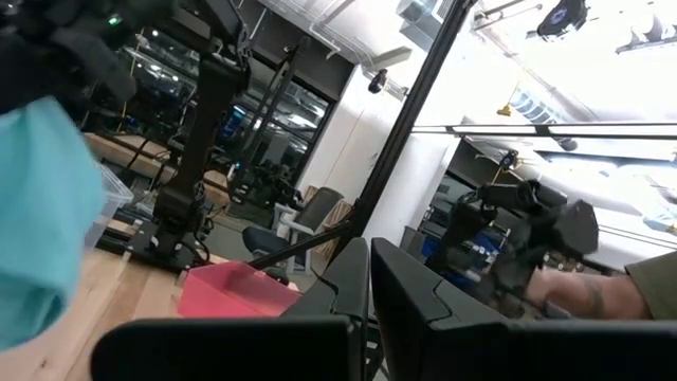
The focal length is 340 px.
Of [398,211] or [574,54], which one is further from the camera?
[398,211]

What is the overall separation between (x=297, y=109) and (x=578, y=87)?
3.004 meters

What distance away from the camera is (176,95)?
3575 mm

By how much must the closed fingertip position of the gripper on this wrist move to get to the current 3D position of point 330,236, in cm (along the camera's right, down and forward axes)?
(-3.3, 7.5, 65.2)

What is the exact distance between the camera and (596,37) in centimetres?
230.3

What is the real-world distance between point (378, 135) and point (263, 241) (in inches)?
96.50

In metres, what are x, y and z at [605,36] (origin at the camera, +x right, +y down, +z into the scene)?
(1.747, -1.038, 2.236)

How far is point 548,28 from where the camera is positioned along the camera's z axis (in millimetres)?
2198

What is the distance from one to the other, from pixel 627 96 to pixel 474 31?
1332mm

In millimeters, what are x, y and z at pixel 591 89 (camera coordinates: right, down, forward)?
(2128, -886, 2874)

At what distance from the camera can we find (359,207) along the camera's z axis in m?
0.768

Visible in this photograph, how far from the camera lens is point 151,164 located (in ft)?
5.693

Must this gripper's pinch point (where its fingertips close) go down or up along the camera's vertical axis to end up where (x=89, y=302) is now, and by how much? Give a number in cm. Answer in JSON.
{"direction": "down", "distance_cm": 12.9}

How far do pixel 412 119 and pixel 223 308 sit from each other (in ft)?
1.759

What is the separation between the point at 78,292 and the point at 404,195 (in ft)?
13.084

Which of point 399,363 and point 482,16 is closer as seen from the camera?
point 399,363

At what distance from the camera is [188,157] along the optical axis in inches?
25.02

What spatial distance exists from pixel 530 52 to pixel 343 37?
216.8 cm

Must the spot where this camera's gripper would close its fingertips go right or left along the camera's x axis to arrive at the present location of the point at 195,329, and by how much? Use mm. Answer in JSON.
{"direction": "left", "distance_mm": 25}

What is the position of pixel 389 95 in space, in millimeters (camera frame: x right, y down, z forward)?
(636, -1276, 4456)

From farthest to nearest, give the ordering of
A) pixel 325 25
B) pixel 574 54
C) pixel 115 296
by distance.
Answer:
pixel 325 25, pixel 574 54, pixel 115 296

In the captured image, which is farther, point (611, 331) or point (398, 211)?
point (398, 211)

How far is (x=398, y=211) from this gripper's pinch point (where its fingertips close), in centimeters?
422.3

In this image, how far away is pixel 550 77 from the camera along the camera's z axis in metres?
3.028

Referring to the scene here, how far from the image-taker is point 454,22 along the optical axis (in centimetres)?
74.4

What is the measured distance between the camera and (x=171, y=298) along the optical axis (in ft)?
1.882

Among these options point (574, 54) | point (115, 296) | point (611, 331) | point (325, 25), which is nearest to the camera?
point (611, 331)
